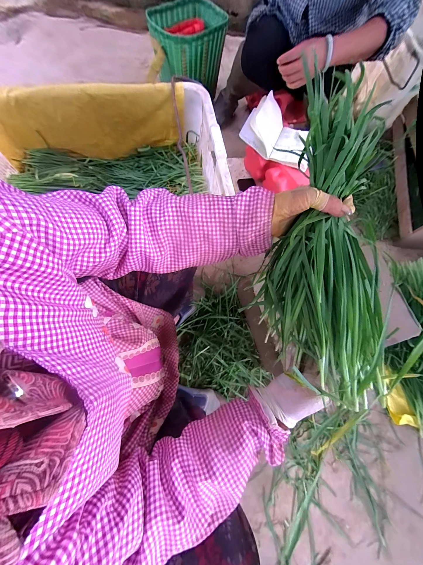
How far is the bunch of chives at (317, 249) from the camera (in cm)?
29.8
